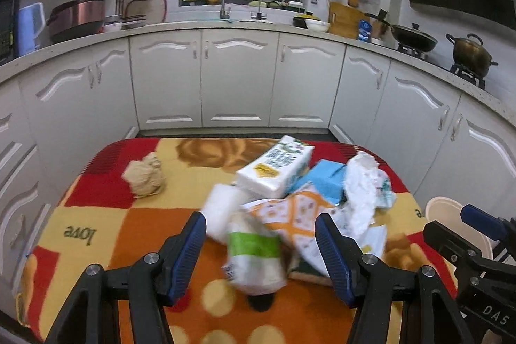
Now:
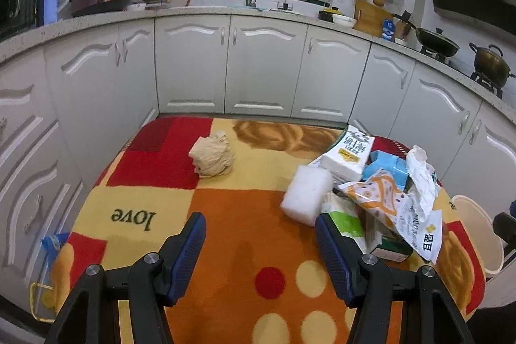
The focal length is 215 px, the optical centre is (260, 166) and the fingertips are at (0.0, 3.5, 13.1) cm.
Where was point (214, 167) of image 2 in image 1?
[144, 188]
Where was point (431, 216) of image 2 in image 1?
[368, 235]
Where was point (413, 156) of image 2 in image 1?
[355, 163]
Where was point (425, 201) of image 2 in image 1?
[359, 217]
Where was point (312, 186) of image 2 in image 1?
[218, 206]
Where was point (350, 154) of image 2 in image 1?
[269, 169]
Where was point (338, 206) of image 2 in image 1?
[244, 226]
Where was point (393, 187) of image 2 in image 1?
[319, 203]
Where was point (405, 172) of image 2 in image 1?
[340, 183]
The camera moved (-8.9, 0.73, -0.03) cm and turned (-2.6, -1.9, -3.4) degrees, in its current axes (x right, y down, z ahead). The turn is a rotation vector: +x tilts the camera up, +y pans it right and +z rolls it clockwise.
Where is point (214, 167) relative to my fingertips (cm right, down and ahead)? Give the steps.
Match in image 1: (144, 188)
Lens distortion: too large to triangulate
Depth by eye ~ 25.8 cm
Right of the camera = (x - centre x) * depth / focal length = (214 - 260) * 25.8 / 215 = -5.5 cm
Down from the camera = (y - centre y) * depth / focal length = (167 - 166) * 25.8 / 215 = 0.1 cm
From the fingertips = (right, down, depth) - fingertips = (-5.5, 0.1, 25.8) - (0.0, 3.5, 13.1) = (-5.5, -3.4, 12.7) cm
If I closed now, would that point be between the fingertips? no
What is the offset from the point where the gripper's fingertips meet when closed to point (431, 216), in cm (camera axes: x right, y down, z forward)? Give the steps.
Match in image 1: (368, 235)
Lens distortion: too large to triangulate
Depth by eye ~ 18.6 cm
Right of the camera ~ 20.1 cm
Down from the camera ~ 5.9 cm
From the fingertips = (right, down, depth) - fingertips = (20.1, 5.9, 18.6) - (0.0, 3.5, 13.1) = (20.1, 2.4, 5.5) cm
If I closed now, would that point be between the fingertips? no
